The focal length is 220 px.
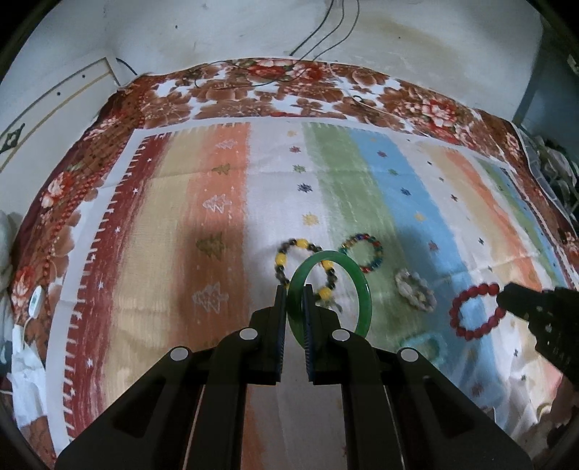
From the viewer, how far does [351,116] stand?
0.530 m

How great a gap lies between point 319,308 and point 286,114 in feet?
1.721

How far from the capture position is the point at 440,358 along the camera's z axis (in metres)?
0.204

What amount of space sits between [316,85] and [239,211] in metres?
0.586

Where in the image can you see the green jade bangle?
(363, 289)

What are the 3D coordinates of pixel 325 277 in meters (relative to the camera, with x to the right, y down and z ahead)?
(0.039, 0.047, 0.262)

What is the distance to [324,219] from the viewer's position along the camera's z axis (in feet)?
1.023

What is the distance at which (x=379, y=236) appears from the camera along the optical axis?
30.6cm

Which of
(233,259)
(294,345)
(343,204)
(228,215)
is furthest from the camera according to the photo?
(343,204)

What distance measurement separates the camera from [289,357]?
7.97 inches

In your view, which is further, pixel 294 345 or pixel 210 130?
pixel 210 130

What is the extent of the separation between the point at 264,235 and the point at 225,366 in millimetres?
231

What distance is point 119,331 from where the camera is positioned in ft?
0.616

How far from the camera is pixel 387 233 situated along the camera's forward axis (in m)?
0.310

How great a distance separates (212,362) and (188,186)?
0.327m

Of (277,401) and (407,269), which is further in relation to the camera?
(407,269)

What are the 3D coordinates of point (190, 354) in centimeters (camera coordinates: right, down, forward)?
(-3.7, 4.1, 6.6)

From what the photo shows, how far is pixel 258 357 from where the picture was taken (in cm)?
7.1

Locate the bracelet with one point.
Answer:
(474,310)
